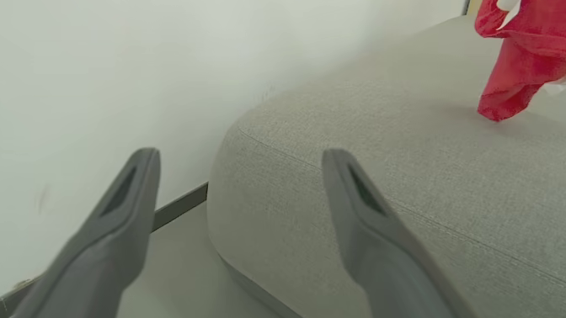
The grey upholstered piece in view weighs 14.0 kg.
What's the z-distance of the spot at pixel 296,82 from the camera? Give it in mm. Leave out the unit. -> 1092
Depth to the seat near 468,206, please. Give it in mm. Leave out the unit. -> 440
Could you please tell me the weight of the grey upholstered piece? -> 14.0 kg
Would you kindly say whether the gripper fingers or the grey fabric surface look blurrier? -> The gripper fingers
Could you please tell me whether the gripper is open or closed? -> The gripper is open.
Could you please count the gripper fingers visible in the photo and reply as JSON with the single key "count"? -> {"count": 2}
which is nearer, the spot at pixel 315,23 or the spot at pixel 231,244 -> spot at pixel 231,244
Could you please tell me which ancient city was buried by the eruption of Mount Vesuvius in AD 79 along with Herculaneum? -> Pompeii was buried along with Herculaneum in that eruption.
